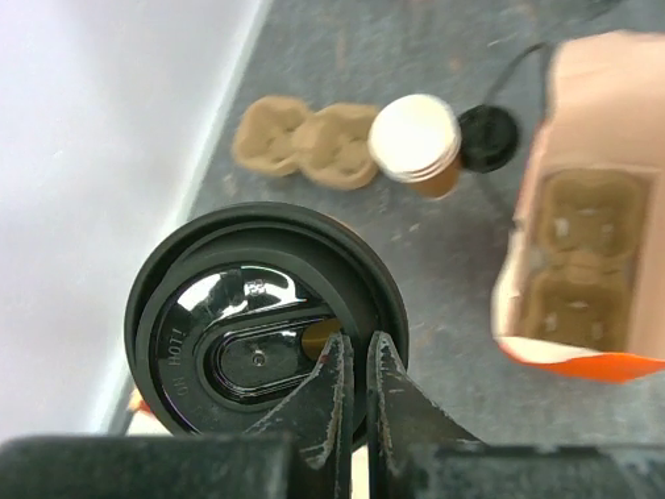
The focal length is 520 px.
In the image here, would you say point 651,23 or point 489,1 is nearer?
point 651,23

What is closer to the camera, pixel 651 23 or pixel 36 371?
pixel 651 23

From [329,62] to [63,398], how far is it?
603 millimetres

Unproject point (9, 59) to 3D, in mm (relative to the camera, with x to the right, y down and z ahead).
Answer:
(-344, -202, 583)

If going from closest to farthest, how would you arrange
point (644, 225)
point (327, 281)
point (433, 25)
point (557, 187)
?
point (327, 281) → point (644, 225) → point (557, 187) → point (433, 25)

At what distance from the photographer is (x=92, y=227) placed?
2.308ft

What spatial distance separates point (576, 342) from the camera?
523mm

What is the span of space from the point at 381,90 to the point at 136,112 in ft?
1.098

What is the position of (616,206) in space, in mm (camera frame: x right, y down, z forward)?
(300, -46, 526)

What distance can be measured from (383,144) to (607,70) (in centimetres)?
24.6

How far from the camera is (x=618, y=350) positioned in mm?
480

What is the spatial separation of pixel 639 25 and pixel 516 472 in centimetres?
73.0

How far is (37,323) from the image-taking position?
66.4cm

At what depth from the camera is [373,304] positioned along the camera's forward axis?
0.150 metres

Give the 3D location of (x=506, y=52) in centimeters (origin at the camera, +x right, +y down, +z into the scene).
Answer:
(22.5, -25.5, 66.3)

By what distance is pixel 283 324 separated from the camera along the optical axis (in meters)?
0.149

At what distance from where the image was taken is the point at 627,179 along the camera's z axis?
0.517 meters

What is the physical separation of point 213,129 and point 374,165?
32.1cm

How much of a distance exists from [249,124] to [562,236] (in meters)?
0.433

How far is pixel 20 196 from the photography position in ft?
2.028

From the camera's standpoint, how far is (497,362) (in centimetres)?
55.6

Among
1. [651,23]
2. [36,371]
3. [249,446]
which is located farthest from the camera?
[36,371]

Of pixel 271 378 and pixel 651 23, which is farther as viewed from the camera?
pixel 651 23
